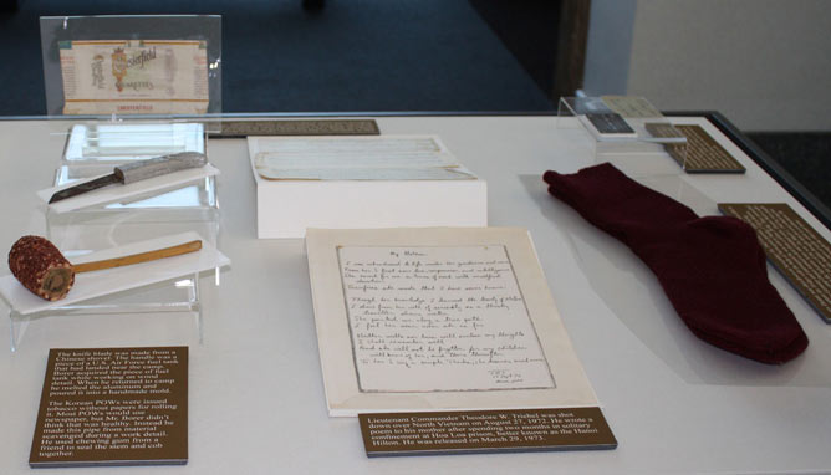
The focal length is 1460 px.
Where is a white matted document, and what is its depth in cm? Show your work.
Pixel: (438, 322)
Opposite edges: (314, 292), (575, 355)
Size in the image = √((575 − 314)² + (355 − 292)²) = 268 px
True size ≈ 22.8 cm
Depth = focal length × true size ÷ size in the image = 1460 × 22.8 ÷ 268 = 124.2 cm
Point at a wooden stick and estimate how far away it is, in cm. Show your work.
Pixel: (138, 258)
Opposite edges: (74, 270), (200, 245)
Size in the image = √((200 − 74)² + (270 − 245)²) = 128 px
True size ≈ 11.2 cm
Depth = focal length × true size ÷ size in the image = 1460 × 11.2 ÷ 128 = 127.7 cm
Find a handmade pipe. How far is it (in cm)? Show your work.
Pixel: (61, 271)
Opposite edges: (11, 269), (200, 246)
Size in the image = √((200 − 11)² + (269 − 246)²) = 190 px
True size ≈ 15.5 cm
Depth = focal length × true size ÷ size in the image = 1460 × 15.5 ÷ 190 = 119.1 cm
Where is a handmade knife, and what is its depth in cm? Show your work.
Pixel: (136, 173)
Opposite edges: (50, 198), (204, 154)
Size in the image = √((204 − 50)² + (198 − 154)²) = 160 px
True size ≈ 15.4 cm
Depth = focal length × true size ÷ size in the image = 1460 × 15.4 ÷ 160 = 140.5 cm
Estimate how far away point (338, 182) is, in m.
1.389
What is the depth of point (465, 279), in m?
1.304
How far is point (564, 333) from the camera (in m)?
1.246
